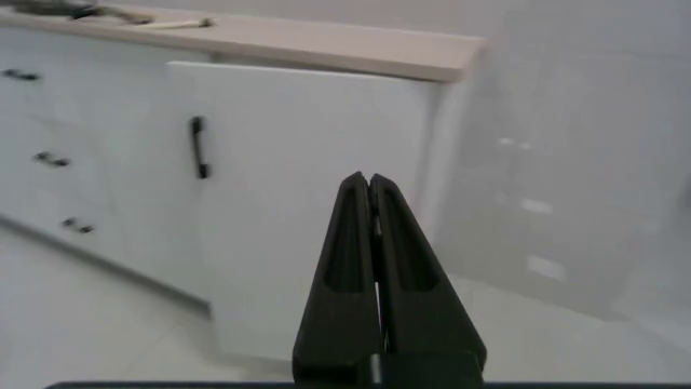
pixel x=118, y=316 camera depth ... 103 centimeters
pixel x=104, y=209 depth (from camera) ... 98 centimeters
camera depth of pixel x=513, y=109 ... 101 centimeters
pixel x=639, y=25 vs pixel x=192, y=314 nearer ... pixel x=639, y=25
